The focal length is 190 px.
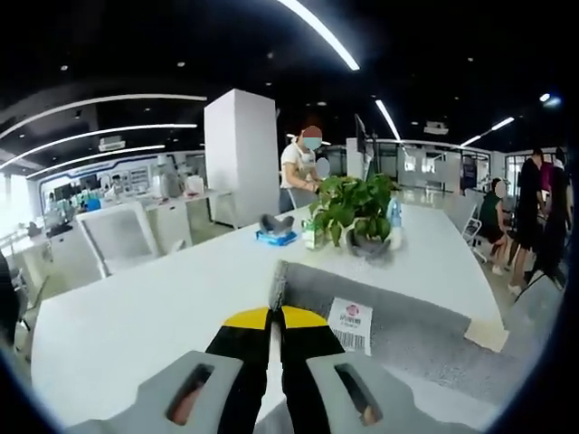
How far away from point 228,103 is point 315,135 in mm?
2412

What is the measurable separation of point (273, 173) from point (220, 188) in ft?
3.528

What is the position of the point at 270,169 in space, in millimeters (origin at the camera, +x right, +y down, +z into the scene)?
(-231, -963, 3596)

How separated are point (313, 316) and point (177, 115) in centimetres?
522.3

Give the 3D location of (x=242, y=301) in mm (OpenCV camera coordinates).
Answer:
(-100, 208, 452)

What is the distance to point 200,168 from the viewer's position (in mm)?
6157

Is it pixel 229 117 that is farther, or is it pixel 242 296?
pixel 229 117

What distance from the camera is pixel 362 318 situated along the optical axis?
4.27 inches

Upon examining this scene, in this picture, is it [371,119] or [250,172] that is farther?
[371,119]

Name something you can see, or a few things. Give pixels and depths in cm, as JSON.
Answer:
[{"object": "table", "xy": [136, 317], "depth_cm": 33.9}, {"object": "potted plant", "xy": [347, 212], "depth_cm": 65.4}]

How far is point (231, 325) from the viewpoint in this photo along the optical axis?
0.081 m

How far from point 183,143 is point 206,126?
9.735 ft

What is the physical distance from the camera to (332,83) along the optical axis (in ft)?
9.406

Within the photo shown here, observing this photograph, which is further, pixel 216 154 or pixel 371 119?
pixel 371 119

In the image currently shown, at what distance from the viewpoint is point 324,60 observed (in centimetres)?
213.5

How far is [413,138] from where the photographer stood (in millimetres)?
4814

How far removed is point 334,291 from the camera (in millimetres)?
121

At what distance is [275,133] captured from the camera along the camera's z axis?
360.4cm
